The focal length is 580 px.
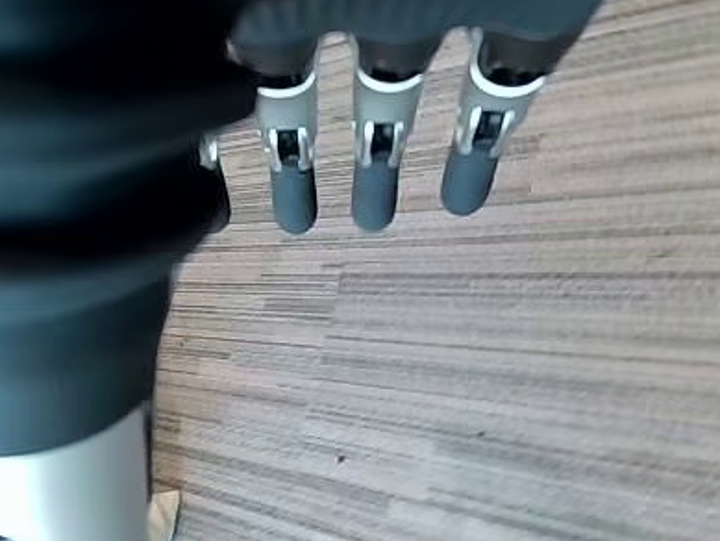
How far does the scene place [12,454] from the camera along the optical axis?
5.4 centimetres

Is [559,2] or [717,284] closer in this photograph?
[559,2]

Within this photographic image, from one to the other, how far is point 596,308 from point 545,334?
54mm

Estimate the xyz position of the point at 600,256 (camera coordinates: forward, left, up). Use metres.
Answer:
(0.663, -0.245, 0.011)

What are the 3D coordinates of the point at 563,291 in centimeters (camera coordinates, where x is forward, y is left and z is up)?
(66.4, -21.1, -2.6)

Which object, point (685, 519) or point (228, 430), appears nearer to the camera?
point (685, 519)

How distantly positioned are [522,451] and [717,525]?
0.16 meters

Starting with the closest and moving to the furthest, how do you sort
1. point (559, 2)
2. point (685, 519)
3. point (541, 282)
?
point (559, 2)
point (685, 519)
point (541, 282)

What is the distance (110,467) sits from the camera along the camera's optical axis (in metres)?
0.06

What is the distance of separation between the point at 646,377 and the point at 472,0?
60.3 centimetres

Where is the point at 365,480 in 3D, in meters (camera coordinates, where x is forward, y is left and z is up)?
(0.671, -0.008, -0.246)

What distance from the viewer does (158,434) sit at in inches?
32.16

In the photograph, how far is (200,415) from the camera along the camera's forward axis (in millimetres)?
800

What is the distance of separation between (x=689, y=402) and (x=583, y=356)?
9.6cm

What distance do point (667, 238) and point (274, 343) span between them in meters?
0.46

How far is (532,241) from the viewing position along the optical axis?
699 mm

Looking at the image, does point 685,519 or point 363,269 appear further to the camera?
point 363,269

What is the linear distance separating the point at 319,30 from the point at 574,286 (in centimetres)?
63.2

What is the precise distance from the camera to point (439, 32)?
8.4 centimetres

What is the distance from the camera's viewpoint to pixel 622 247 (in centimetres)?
65.8

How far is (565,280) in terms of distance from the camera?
669 millimetres

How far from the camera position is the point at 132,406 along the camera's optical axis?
6.0 cm

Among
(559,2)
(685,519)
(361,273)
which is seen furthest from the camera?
(361,273)
